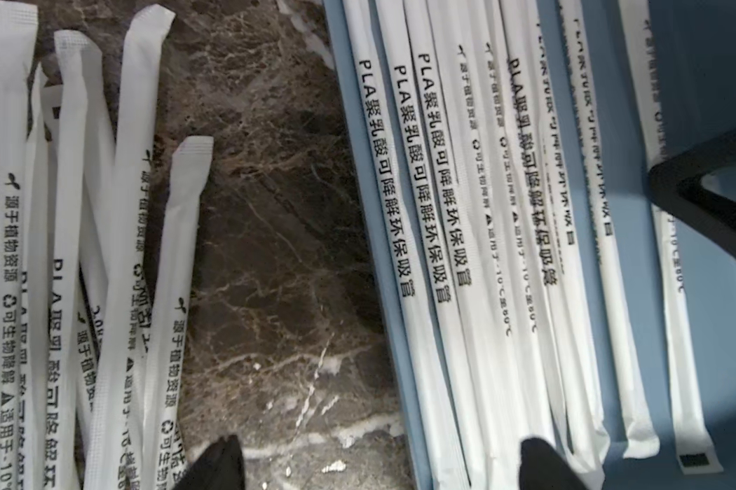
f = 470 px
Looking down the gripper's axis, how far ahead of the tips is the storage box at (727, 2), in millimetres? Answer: around 158 millimeters
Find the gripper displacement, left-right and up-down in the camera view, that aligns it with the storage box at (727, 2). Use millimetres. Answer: right by 158 millimeters / up by 64 millimeters
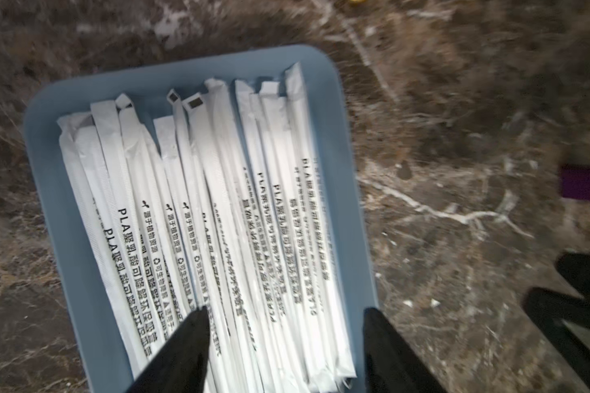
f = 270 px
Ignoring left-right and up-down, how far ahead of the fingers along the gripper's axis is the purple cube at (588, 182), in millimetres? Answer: around 158 millimeters
